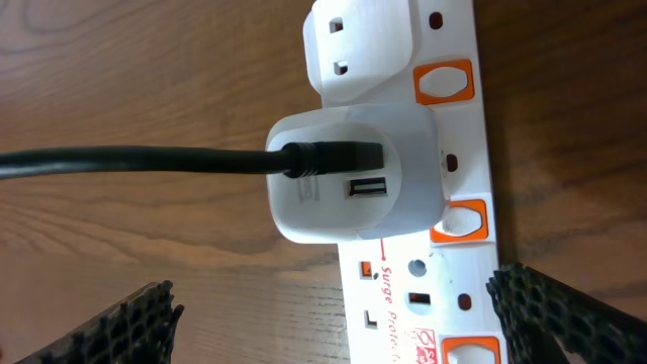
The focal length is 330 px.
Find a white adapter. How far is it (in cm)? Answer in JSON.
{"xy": [378, 203], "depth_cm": 10.4}
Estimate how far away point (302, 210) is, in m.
0.120
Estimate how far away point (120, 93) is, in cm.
26.4
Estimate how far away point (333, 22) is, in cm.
14.0
